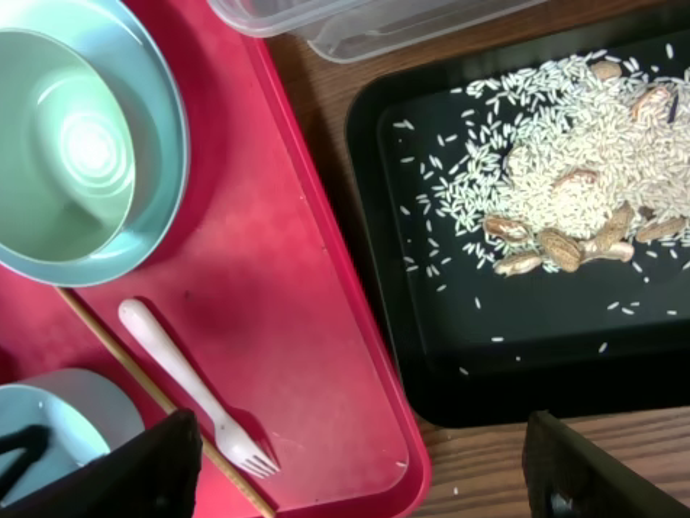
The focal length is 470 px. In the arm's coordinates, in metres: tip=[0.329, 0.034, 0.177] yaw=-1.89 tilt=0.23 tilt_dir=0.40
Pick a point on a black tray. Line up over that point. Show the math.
Black tray: pixel (670, 364)
Going straight down, the gripper lands at: (411, 239)
Error right in the image ~ 0.147 m
Error up in the image ~ -0.065 m
Image right, in the arm's axes = (cos(yaw), sin(yaw)) = (cos(-1.89), sin(-1.89)) = (-0.314, -0.949)
Image up, in the arm's axes = (-sin(yaw), cos(yaw)) = (0.949, -0.314)
Move = error right * image right + error up * image up = 0.147 * (-0.314, -0.949) + (-0.065) * (0.949, -0.314) = (-0.108, -0.119) m
Target = tip + move = (0.329, 0.034) + (-0.108, -0.119) = (0.221, -0.085) m
Distance to move = sqrt((-0.108)**2 + (-0.119)**2) = 0.161 m
Already lined up (within 0.02 m)? 0.161 >= 0.02, so no
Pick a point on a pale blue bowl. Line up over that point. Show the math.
Pale blue bowl: pixel (96, 26)
Going straight down, the gripper lands at: (411, 239)
Error right in the image ~ -0.174 m
Error up in the image ~ 0.116 m
Image right, in the arm's axes = (cos(yaw), sin(yaw)) = (cos(-1.89), sin(-1.89)) = (-0.314, -0.949)
Image up, in the arm's axes = (-sin(yaw), cos(yaw)) = (0.949, -0.314)
Move = error right * image right + error up * image up = -0.174 * (-0.314, -0.949) + 0.116 * (0.949, -0.314) = (0.165, 0.129) m
Target = tip + move = (0.329, 0.034) + (0.165, 0.129) = (0.494, 0.163) m
Distance to move = sqrt(0.165**2 + 0.129**2) = 0.209 m
Already lined up (within 0.02 m)? 0.209 >= 0.02, so no
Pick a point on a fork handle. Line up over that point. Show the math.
Fork handle: pixel (141, 324)
Going straight down, the gripper lands at: (411, 239)
Error right in the image ~ -0.176 m
Error up in the image ~ -0.062 m
Image right, in the arm's axes = (cos(yaw), sin(yaw)) = (cos(-1.89), sin(-1.89)) = (-0.314, -0.949)
Image up, in the arm's axes = (-sin(yaw), cos(yaw)) = (0.949, -0.314)
Move = error right * image right + error up * image up = -0.176 * (-0.314, -0.949) + (-0.062) * (0.949, -0.314) = (-0.004, 0.186) m
Target = tip + move = (0.329, 0.034) + (-0.004, 0.186) = (0.325, 0.220) m
Distance to move = sqrt((-0.004)**2 + 0.186**2) = 0.186 m
Already lined up (within 0.02 m)? 0.186 >= 0.02, so no
